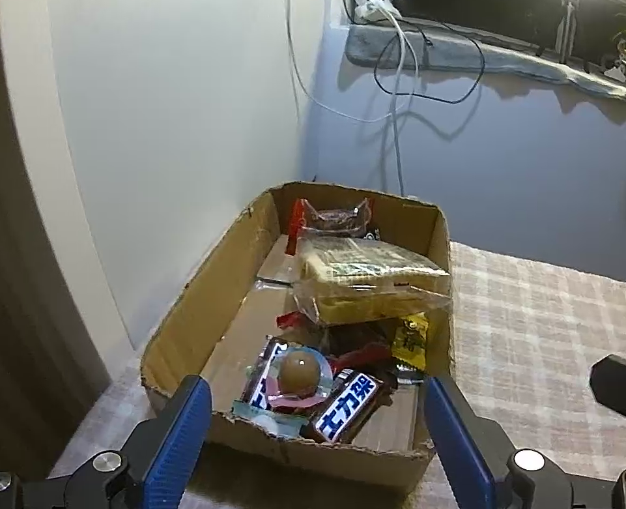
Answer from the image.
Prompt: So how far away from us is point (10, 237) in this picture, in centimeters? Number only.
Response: 18.8

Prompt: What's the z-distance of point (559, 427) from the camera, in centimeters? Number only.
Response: 23.5

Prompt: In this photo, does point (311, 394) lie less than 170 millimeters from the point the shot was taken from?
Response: No

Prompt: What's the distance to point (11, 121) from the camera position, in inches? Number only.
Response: 5.9

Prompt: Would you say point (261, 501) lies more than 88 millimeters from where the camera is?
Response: Yes

